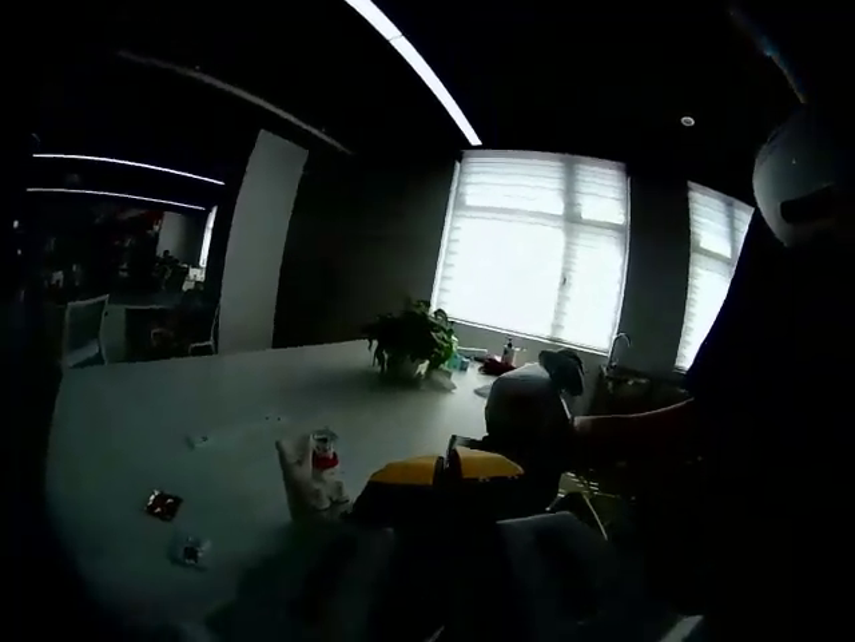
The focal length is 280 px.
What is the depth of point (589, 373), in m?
2.099
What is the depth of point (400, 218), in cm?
287.7
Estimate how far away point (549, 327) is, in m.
2.353
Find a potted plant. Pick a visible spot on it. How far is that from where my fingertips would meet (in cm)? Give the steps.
Where the fingertips would meet: at (427, 430), depth ≈ 12.4 cm
Potted plant: at (414, 340), depth ≈ 112.3 cm
Ahead = object depth - fingertip depth = 112.3 - 12.4 = 99.9 cm
Right of the fingertips ≈ -6.9 cm
Down from the fingertips ≈ 2.5 cm
Straight-line distance = sqrt(ahead^2 + right^2 + down^2) = sqrt(99.9^2 + (-6.9)^2 + 2.5^2) = 100.2 cm
